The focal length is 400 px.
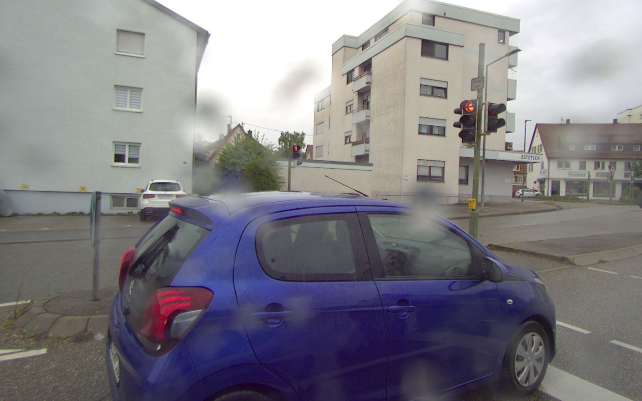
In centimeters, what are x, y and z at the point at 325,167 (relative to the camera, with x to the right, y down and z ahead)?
(21, -160, 2019)

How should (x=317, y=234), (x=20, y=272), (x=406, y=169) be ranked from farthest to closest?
(x=406, y=169)
(x=20, y=272)
(x=317, y=234)

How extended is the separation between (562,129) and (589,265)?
7535 cm

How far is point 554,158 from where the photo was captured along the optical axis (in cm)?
6959

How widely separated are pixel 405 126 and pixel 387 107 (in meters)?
2.55

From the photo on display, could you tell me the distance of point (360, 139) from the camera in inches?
1351

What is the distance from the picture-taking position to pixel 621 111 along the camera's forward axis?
78.8 m

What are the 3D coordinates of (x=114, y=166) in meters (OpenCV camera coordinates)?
(-10.02, -1.59, 19.09)

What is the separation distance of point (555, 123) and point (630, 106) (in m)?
15.0

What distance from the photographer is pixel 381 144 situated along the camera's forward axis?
3195cm

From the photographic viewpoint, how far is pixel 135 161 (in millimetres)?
19542

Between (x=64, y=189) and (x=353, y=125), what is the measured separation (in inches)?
952

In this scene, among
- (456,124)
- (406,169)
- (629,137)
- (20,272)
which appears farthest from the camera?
(629,137)

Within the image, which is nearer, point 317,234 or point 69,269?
point 317,234

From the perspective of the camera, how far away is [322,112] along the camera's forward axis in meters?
48.7

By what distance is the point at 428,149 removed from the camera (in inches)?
1196

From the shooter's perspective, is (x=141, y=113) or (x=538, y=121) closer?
(x=141, y=113)

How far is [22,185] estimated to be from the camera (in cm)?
1768

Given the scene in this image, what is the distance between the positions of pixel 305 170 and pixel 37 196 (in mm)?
12483

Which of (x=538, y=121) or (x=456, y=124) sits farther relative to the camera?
(x=538, y=121)

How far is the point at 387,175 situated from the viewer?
30927mm

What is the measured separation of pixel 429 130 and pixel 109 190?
21.9m

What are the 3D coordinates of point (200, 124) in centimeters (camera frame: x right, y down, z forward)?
(-1891, -1139, 6223)
